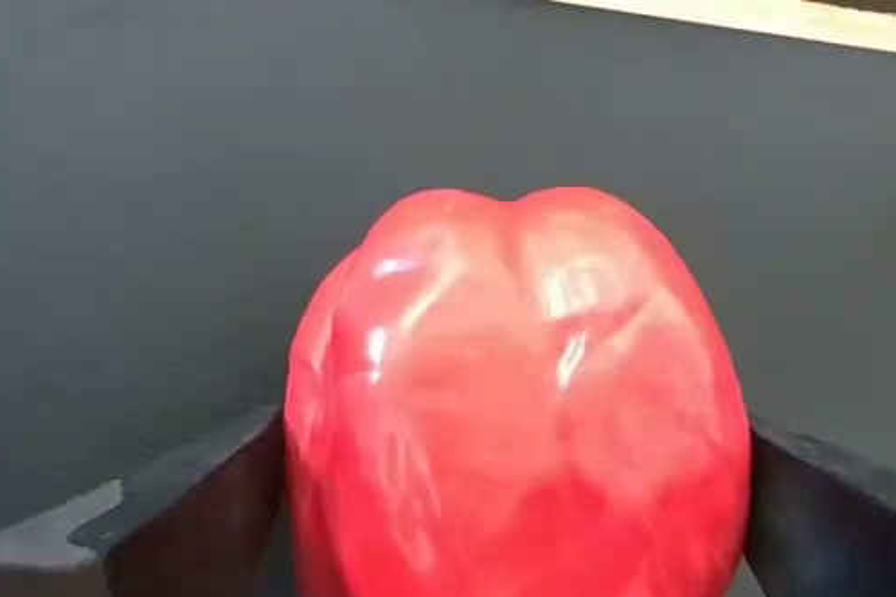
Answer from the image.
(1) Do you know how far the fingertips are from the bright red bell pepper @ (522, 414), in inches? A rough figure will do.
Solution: 1 inch.
